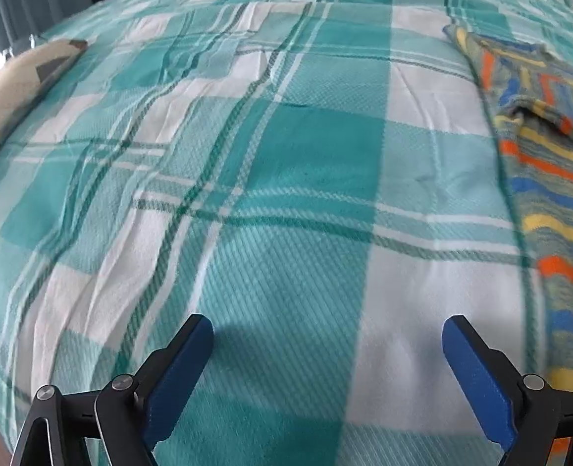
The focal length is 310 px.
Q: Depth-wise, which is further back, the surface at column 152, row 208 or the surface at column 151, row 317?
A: surface at column 152, row 208
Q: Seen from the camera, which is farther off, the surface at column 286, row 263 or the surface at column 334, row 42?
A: surface at column 334, row 42
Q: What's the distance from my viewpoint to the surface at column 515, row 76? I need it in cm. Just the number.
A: 18.2
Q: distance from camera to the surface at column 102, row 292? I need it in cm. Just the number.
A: 12.7
